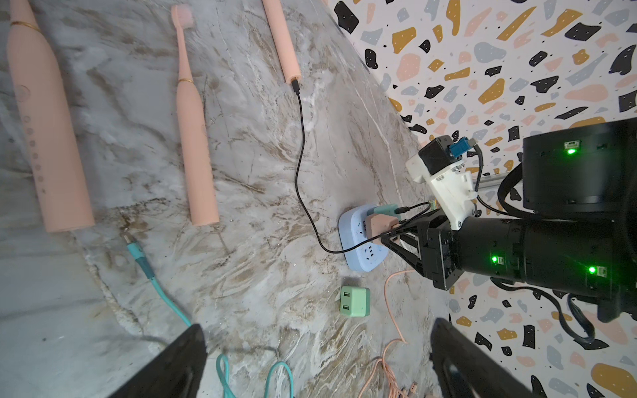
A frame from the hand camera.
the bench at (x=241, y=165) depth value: 26.8 cm.
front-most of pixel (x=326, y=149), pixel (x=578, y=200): Pixel (x=578, y=200).
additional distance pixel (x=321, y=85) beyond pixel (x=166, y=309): 18.6 cm.
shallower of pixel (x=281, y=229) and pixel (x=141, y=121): Pixel (x=141, y=121).
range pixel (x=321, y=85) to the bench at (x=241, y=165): 21.8 cm.
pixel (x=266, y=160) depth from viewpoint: 29.3 cm.
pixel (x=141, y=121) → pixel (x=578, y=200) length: 36.4 cm.
